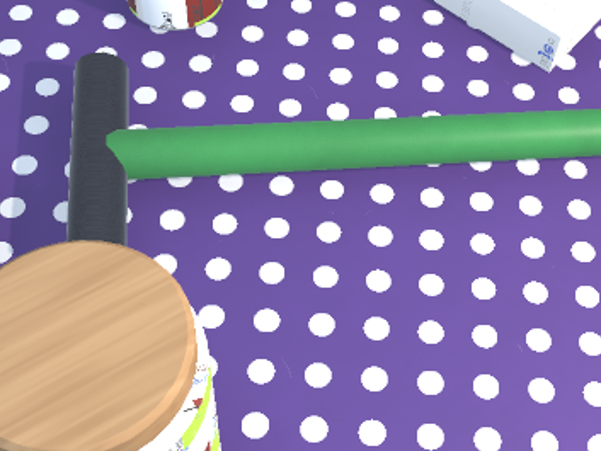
Input: What depth does the camera see the surface at (137,152) at in cm?
Output: around 47.4 centimetres
Input: The surface at (94,344) from the surface at (169,222), distance in cm?
Output: around 19.7 centimetres
Input: How far does the surface at (210,322) lie from the point of view of this shot in cm?
Output: around 45.3 centimetres
Input: Find the distance between the surface at (526,135) and the camera. Answer in cm.
Output: around 48.7 centimetres
Input: Where along the depth axis is the surface at (94,344), counting from the camera in cm?
Output: around 28.8 centimetres
Input: Which has the larger depth value, the surface at (429,155) or the surface at (17,273)?
Output: the surface at (429,155)
Input: Range to the surface at (169,222) in cm?
Output: around 48.2 centimetres
